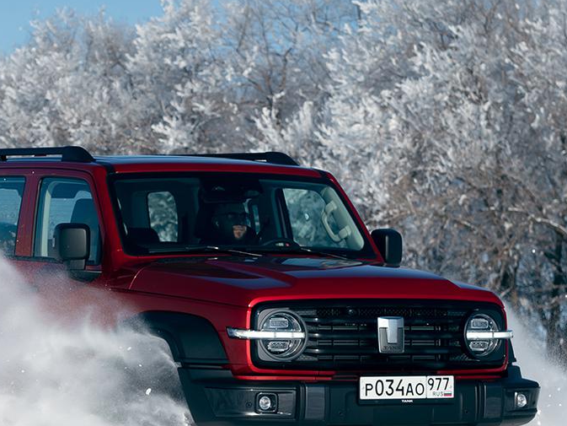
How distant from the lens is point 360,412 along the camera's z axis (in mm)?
15550

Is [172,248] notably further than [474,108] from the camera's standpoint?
No

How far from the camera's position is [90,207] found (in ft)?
57.8

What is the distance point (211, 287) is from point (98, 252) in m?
1.59

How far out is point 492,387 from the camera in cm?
1643

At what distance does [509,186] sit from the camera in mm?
45183

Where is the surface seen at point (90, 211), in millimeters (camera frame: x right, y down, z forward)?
(-1152, -10, 17613)

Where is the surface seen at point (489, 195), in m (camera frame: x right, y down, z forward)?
(3.17, -0.27, 45.13)

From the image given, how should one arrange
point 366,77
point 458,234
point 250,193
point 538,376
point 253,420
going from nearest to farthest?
point 253,420 → point 250,193 → point 538,376 → point 458,234 → point 366,77

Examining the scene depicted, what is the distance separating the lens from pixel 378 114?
4935 cm

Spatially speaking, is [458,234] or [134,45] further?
[134,45]

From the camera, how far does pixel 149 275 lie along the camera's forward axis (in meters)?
16.6

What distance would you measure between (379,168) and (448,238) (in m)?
2.60

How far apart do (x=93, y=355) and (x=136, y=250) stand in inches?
30.7

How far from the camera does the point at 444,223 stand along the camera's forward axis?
4469cm

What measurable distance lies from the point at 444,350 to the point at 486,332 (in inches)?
20.2

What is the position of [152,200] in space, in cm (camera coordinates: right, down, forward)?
(-79, -8, 1775)

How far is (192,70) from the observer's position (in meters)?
72.5

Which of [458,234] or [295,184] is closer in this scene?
[295,184]

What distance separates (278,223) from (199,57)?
54063 millimetres

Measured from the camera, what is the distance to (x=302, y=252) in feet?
58.7

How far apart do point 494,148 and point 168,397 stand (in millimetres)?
30009

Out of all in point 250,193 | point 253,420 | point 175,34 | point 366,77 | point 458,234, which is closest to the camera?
point 253,420
